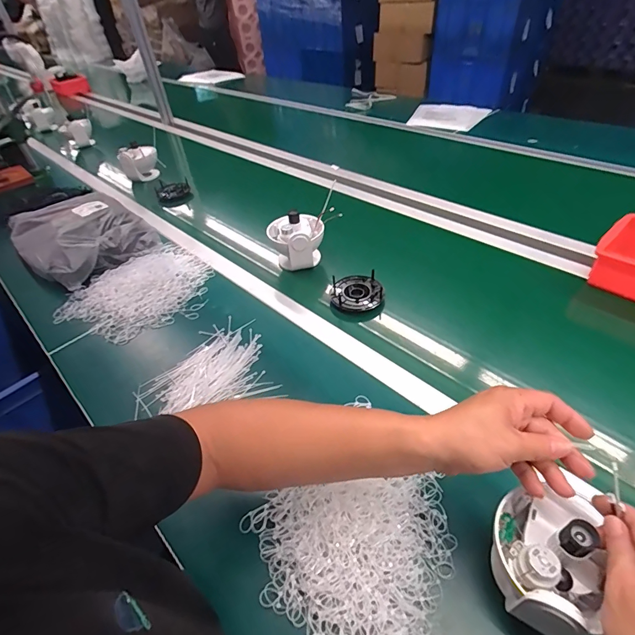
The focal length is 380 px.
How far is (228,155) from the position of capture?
139.5 centimetres

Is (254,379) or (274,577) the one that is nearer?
(274,577)

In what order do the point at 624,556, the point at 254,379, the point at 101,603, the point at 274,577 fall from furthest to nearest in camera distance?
the point at 254,379 > the point at 274,577 > the point at 624,556 > the point at 101,603

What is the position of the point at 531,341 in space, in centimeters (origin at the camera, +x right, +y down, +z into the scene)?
(55.8, 6.3, 100.2)

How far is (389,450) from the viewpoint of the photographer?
340mm

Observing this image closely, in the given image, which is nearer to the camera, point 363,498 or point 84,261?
point 363,498

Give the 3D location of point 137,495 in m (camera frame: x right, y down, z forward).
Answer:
(-0.138, 0.135, 0.293)

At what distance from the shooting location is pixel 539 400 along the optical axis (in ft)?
1.131

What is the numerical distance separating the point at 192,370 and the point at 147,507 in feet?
1.075

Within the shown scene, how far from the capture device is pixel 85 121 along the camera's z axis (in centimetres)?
145.9

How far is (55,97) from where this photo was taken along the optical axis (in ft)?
6.765

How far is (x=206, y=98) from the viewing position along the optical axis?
84.98 inches

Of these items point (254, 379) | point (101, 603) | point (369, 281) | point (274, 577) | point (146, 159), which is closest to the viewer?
point (101, 603)

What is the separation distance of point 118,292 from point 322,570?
633 mm

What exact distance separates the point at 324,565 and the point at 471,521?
170 mm

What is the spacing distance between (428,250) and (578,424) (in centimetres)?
66.6

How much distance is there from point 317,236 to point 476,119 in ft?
3.347

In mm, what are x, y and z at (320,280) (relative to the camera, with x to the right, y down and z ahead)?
(7, -82, 850)

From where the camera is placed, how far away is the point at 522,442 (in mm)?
323

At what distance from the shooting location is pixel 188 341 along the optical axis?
678 millimetres

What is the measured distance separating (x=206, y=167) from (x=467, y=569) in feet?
4.624

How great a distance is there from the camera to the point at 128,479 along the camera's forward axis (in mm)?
284

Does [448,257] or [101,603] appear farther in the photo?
[448,257]
